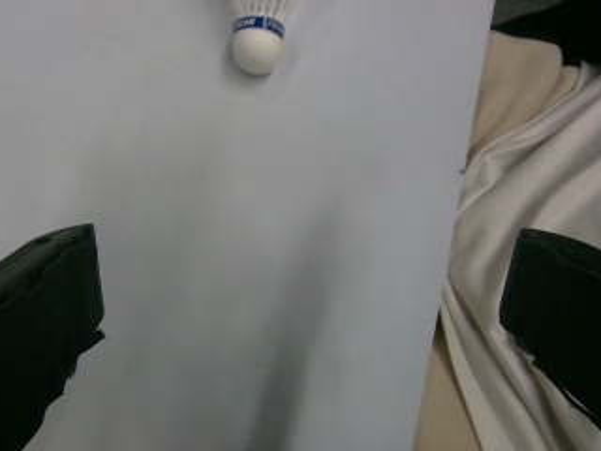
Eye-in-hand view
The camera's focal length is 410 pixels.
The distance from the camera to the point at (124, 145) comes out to 8 inches.
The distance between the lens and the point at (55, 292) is 3 inches.
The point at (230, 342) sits 7 inches from the camera.
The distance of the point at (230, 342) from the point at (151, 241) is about 2 inches.
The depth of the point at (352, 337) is 7 inches.
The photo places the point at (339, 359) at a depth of 7 inches.
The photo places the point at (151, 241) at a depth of 7 inches.
